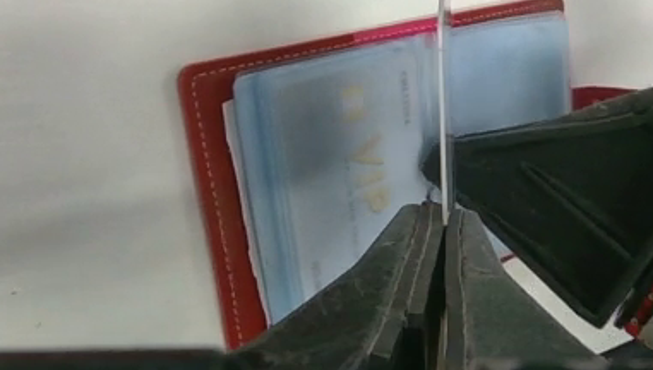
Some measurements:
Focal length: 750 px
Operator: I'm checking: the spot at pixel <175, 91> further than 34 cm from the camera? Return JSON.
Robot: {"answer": false}
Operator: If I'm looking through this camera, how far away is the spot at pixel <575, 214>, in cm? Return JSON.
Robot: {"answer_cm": 22.0}
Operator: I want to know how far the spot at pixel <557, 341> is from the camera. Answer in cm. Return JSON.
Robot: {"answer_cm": 8.0}
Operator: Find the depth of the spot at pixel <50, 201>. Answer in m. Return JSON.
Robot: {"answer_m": 0.204}
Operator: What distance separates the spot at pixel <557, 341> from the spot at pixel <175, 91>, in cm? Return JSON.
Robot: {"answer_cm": 15.6}
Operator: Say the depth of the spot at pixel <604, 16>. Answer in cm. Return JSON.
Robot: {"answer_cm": 30.8}
